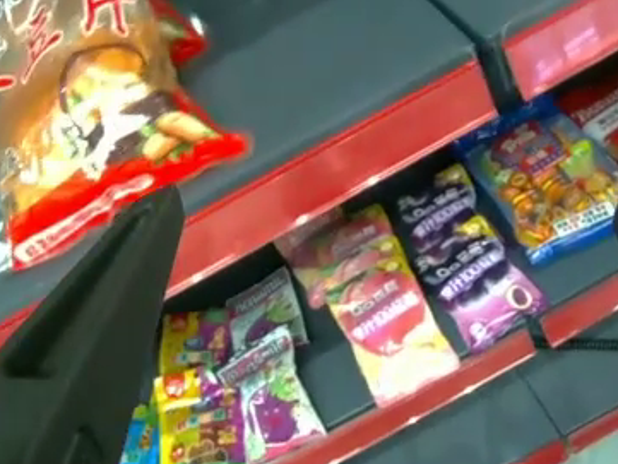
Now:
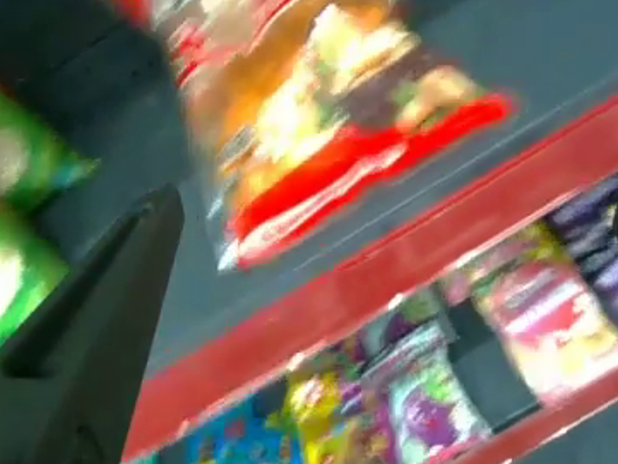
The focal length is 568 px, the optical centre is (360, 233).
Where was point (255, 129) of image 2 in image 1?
[23, 152]
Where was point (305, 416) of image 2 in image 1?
[167, 409]
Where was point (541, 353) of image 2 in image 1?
[379, 358]
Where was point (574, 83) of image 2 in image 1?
[299, 127]
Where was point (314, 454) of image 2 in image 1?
[167, 445]
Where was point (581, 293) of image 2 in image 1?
[420, 304]
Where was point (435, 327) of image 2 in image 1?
[287, 331]
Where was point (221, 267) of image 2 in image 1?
[0, 271]
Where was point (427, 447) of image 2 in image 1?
[266, 442]
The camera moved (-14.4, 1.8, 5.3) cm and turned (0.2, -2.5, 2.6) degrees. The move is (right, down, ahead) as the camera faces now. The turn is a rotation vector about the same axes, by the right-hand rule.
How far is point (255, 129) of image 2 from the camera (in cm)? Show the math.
In image 1: (23, 152)
Lens distortion: small
Corrected for the turn = (23, 152) rotated by (-0.2, 2.5, -2.6) degrees = (53, 170)
Parallax in x = 53 - 255 = -202 px
Pixels from centre = 53 - 360 = -307 px
Depth = (focal length * move right - pixels from centre * move ahead) / parallax = (568 * (-14.4) - (-307) * 5.3) / (-202) = (-8179.2 - (-1627.1)) / (-202) = -6552.1 / (-202) = 32.4 cm
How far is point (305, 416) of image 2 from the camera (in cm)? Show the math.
In image 1: (167, 409)
Lens distortion: small
Corrected for the turn = (167, 409) rotated by (-0.2, 2.5, -2.6) degrees = (202, 417)
Parallax in x = 202 - 305 = -103 px
Pixels from centre = 202 - 360 = -158 px
Depth = (focal length * move right - pixels from centre * move ahead) / parallax = (568 * (-14.4) - (-158) * 5.3) / (-103) = (-8179.2 - (-837.4)) / (-103) = -7341.8 / (-103) = 71.3 cm
